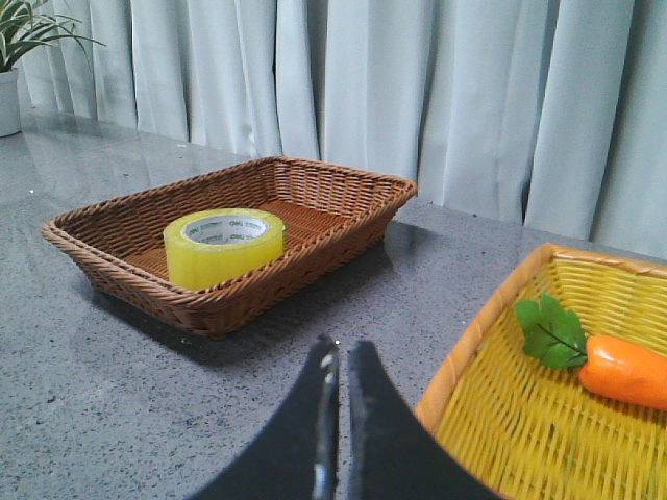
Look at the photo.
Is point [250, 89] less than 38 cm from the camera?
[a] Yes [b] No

[b]

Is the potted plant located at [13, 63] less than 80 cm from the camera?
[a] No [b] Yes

[a]

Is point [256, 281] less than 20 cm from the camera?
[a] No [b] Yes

[a]

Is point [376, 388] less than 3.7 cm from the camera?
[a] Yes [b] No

[b]

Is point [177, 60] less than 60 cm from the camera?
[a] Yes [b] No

[b]

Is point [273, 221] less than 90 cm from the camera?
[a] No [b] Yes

[b]

